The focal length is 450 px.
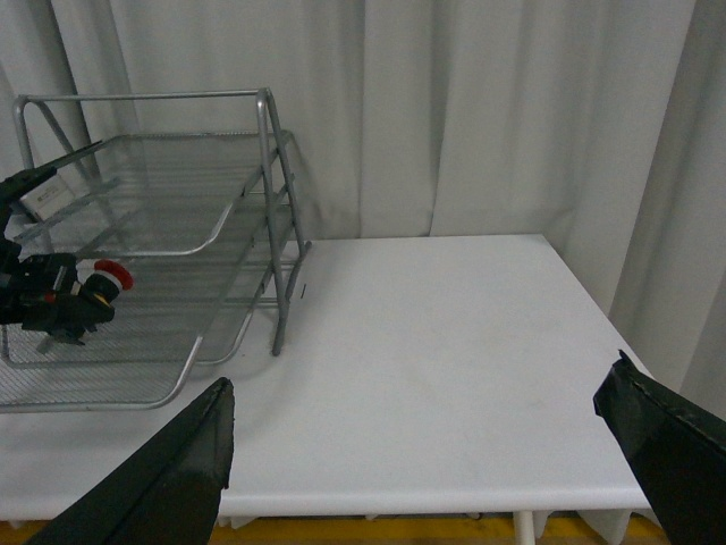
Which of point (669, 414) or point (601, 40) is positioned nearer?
point (669, 414)

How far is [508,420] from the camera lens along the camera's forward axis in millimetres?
422

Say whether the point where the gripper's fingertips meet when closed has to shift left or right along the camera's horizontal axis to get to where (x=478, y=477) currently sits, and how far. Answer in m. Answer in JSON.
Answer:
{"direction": "right", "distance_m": 0.087}

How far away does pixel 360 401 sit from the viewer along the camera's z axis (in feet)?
1.472

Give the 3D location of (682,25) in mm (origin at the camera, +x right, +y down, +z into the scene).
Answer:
(379, -300, 533)

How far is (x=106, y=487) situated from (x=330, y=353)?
0.446 metres

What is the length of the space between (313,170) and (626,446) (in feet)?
2.084

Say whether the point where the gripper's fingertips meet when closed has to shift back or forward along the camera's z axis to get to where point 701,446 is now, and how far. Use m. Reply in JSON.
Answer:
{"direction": "back", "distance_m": 0.027}

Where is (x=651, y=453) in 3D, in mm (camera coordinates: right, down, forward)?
(55, 33, 85)

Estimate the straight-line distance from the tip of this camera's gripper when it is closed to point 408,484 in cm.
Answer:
30.7

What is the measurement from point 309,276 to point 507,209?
332 millimetres

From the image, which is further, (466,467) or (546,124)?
(546,124)

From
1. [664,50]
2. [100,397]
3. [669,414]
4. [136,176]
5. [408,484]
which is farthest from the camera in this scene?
[136,176]

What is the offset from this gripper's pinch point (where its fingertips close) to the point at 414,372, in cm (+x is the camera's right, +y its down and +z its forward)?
(4.7, 7.9, 38.1)

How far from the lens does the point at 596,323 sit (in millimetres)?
551

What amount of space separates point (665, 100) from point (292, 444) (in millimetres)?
607

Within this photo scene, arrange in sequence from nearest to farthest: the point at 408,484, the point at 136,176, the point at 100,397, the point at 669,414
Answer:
the point at 669,414 < the point at 408,484 < the point at 100,397 < the point at 136,176

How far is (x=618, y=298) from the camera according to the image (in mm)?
767

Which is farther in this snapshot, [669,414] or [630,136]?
[630,136]

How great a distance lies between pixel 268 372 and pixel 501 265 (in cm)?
37.8

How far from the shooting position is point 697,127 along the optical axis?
0.621 meters

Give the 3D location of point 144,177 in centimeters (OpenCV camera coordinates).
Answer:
(-32.5, -14.9, 66.6)

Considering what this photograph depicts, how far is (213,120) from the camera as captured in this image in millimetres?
633

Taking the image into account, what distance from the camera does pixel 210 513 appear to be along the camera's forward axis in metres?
0.087

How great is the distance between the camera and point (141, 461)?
7.4cm

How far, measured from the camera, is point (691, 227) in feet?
2.134

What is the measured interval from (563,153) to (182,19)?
21.91 inches
